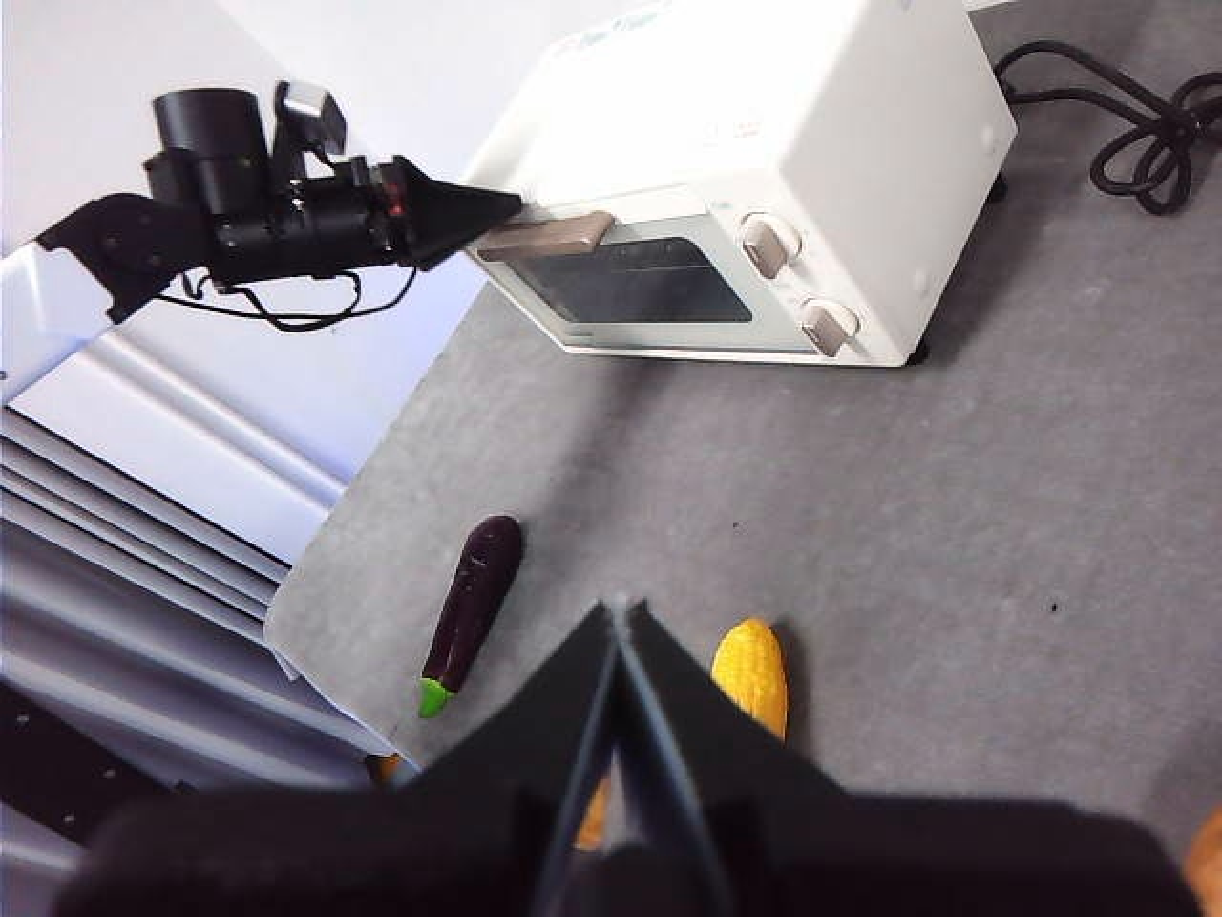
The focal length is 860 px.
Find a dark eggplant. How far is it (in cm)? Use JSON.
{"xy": [468, 602], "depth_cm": 67.4}
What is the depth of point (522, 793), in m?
0.062
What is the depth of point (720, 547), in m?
0.595
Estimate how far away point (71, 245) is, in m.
0.484
